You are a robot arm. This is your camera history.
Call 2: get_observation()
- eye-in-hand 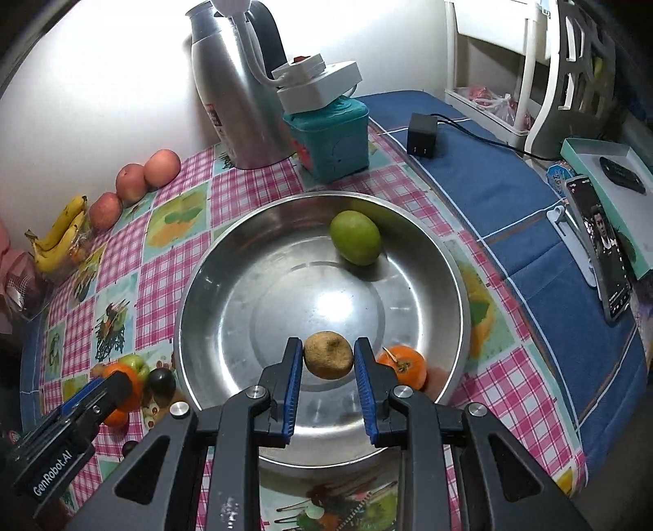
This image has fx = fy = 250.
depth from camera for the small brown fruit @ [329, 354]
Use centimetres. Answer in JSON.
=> {"result_cm": 11.2}
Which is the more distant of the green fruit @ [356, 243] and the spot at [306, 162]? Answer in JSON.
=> {"result": "spot at [306, 162]"}
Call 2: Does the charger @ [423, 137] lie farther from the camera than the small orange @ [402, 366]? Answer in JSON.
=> {"result": true}
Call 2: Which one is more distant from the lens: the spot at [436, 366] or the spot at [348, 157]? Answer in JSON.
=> {"result": "spot at [348, 157]"}
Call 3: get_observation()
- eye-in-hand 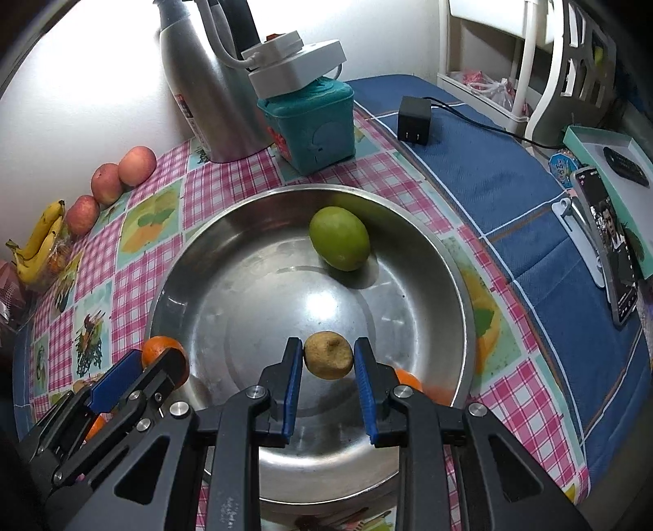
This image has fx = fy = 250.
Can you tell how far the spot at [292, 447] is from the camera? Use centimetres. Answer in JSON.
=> {"result_cm": 13.9}
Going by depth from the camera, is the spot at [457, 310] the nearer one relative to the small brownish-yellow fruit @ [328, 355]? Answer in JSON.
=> {"result": false}
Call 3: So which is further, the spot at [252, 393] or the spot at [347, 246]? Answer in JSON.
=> {"result": "spot at [347, 246]"}
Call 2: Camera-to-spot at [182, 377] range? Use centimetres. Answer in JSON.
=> {"result_cm": 16.1}
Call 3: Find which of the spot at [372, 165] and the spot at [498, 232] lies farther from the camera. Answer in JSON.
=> {"result": "spot at [372, 165]"}
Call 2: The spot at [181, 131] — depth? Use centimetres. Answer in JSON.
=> {"result_cm": 35.3}
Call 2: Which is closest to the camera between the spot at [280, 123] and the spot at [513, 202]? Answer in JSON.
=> {"result": "spot at [513, 202]"}
